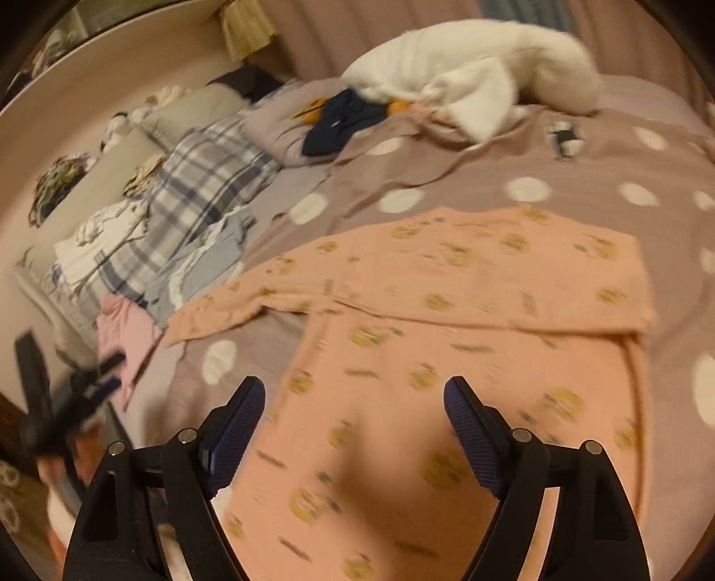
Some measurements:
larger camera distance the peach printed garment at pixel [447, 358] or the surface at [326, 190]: The surface at [326, 190].
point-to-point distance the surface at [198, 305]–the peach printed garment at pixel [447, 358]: 42 cm.
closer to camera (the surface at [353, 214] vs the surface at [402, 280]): The surface at [402, 280].
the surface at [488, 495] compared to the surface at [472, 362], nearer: The surface at [488, 495].
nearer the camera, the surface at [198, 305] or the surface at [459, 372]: The surface at [459, 372].
